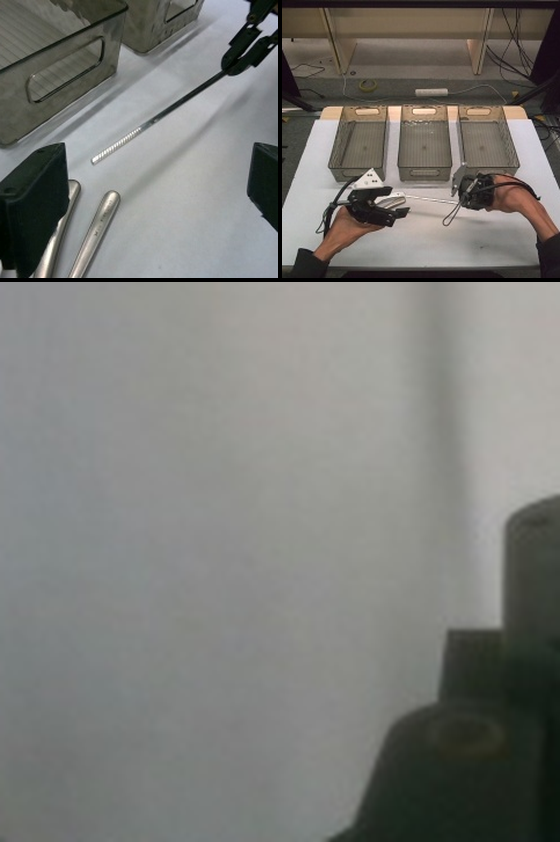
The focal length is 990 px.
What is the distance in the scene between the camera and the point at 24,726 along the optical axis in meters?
0.170

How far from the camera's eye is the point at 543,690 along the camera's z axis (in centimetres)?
6.8

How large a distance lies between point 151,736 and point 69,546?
1.29 inches

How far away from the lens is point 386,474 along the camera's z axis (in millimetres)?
157

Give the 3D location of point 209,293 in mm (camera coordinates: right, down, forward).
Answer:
(-10, -41, 156)

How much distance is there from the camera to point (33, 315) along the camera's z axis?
0.524ft

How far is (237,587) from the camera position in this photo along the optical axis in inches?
6.41

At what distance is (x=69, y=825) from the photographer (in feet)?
0.563

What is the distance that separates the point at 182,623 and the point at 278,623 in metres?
0.015

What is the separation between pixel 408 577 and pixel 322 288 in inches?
1.87

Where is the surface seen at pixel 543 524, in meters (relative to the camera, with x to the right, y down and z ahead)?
(0.025, -0.004, 0.091)

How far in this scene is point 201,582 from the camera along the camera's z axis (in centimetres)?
16.3

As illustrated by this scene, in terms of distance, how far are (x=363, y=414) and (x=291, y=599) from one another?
0.104 feet

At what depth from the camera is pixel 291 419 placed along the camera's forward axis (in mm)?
158

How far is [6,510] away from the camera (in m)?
0.165

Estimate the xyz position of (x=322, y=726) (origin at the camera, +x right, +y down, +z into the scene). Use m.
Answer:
(0.008, 0.027, 0.165)

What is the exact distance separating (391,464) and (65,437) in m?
0.050
